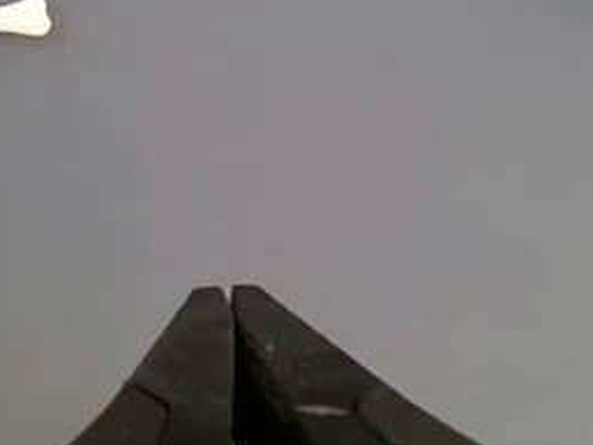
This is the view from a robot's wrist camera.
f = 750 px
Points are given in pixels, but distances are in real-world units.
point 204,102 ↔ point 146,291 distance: 5.1 centimetres
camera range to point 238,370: 8.4 centimetres
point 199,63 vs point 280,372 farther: point 199,63
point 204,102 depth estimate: 19.2 centimetres
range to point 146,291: 19.2 centimetres
